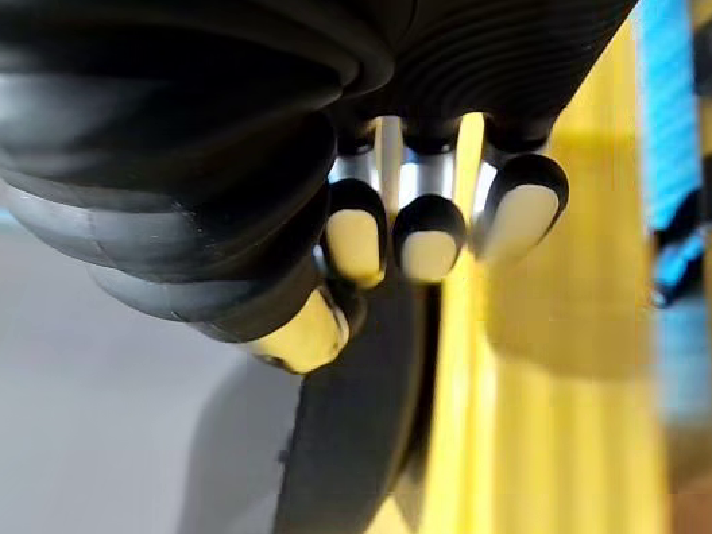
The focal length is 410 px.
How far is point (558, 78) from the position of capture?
80 mm

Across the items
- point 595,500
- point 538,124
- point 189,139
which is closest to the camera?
point 189,139

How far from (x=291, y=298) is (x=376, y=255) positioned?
3.8 centimetres

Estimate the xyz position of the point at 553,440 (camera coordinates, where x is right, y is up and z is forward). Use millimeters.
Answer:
(84, -74, 173)

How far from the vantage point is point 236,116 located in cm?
4.9

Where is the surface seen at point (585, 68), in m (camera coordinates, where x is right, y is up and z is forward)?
(0.045, 0.038, 0.080)

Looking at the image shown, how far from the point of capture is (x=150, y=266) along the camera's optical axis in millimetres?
59

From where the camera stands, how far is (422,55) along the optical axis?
0.072 meters

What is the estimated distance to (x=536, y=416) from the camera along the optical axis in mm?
172

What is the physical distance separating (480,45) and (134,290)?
0.230 feet

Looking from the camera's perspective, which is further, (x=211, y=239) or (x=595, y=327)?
(x=595, y=327)

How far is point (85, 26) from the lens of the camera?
0.129 ft

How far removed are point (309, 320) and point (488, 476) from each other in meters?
0.116

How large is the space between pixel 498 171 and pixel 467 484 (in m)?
0.130

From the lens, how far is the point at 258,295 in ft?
0.239

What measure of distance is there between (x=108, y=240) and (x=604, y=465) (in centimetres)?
20.7

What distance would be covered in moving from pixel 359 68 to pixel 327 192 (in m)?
0.024

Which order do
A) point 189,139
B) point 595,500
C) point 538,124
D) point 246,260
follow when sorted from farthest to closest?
point 595,500
point 538,124
point 246,260
point 189,139

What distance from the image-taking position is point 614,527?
0.173 meters

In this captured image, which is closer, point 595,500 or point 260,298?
point 260,298

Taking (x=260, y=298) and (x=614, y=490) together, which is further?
(x=614, y=490)

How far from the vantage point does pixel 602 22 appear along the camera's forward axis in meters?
0.068

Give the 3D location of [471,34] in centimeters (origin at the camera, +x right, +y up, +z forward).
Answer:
(1.9, 3.8, 6.7)
